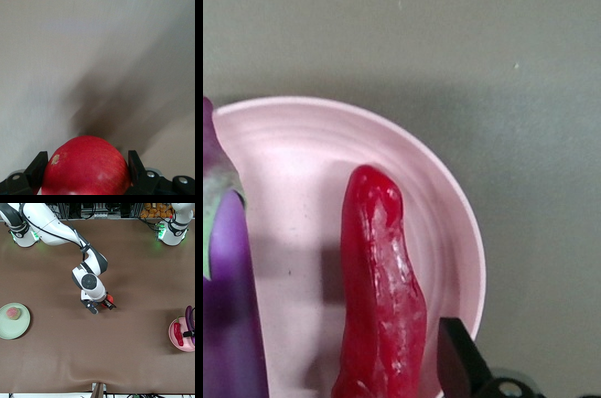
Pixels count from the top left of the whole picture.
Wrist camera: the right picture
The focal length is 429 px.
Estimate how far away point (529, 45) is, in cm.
23.1
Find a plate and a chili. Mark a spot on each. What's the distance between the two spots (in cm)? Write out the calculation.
Plate: pixel (291, 164), depth ≈ 21.3 cm
Chili: pixel (381, 318), depth ≈ 19.9 cm
Gap across the image ≈ 8.4 cm
Depth gap = 21.3 − 19.9 = 1.4 cm
Straight-line distance = √(gap across the image² + depth gap²) = √(8.4² + 1.4²) = 8.5 cm
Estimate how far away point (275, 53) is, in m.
0.21
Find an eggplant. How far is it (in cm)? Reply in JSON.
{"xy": [221, 330], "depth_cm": 17.0}
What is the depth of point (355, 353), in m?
0.21
